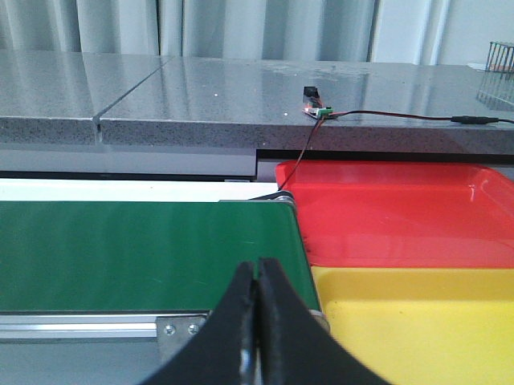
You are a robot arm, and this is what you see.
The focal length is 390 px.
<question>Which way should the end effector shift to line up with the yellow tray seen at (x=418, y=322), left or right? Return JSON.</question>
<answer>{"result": "right"}</answer>
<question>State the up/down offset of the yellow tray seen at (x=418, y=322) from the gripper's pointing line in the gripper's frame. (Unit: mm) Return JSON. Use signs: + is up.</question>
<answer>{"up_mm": -166}</answer>
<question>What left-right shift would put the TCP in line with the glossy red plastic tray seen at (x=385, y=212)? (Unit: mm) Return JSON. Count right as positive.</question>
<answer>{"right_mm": 170}</answer>
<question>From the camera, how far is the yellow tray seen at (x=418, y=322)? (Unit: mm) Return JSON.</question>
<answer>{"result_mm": 349}</answer>
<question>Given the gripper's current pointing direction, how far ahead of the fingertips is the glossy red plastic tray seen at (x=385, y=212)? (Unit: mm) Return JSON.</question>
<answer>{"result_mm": 387}</answer>
